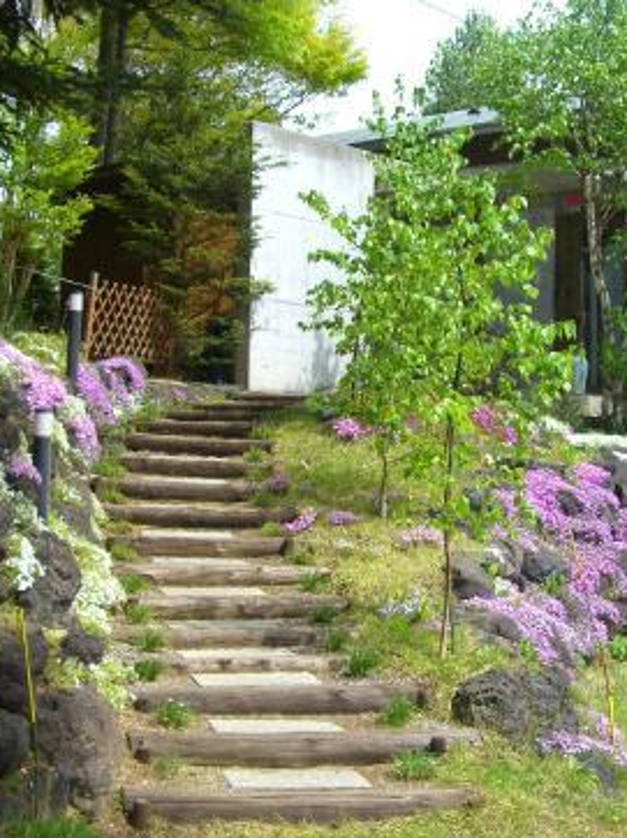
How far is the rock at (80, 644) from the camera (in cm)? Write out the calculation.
Edge pixels: (63, 636), (105, 653)
True size ~ 26.0 cm
Size in pixels = sqrt((105 - 63)**2 + (653 - 636)**2) = 45 px
Focal length ~ 1360 px
Depth = focal length * true size / size in pixels = 1360 * 26.0 / 45 = 785.8 cm
